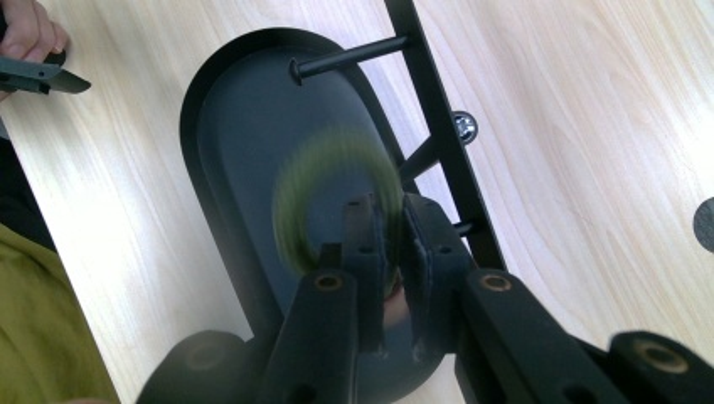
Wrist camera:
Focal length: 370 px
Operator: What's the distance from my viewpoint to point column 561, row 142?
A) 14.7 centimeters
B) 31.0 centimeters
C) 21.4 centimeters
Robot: B)
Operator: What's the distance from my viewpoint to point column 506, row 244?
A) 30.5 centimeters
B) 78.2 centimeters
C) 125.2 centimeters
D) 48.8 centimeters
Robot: A)
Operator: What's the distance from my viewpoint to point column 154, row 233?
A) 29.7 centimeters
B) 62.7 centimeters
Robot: A)
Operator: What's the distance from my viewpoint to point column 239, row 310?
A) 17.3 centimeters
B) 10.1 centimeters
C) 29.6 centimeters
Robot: C)
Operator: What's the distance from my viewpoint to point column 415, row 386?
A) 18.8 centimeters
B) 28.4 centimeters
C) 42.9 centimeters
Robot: B)
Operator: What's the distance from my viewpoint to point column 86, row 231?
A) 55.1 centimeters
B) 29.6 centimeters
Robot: B)
